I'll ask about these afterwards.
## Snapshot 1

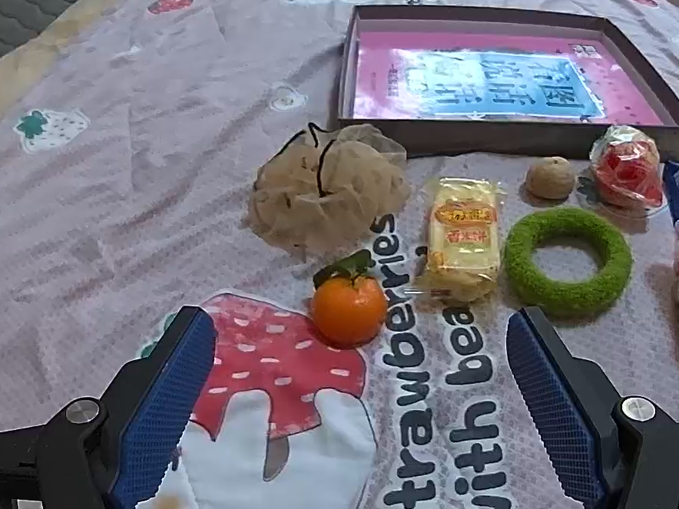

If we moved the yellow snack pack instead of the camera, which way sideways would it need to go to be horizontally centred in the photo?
Left
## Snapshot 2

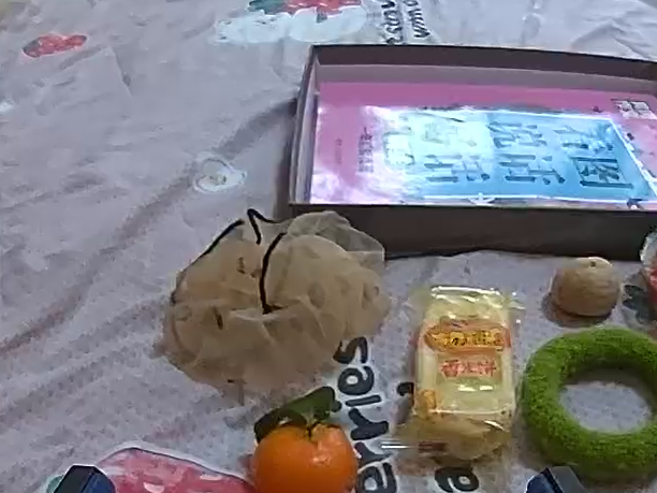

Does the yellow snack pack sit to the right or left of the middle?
Right
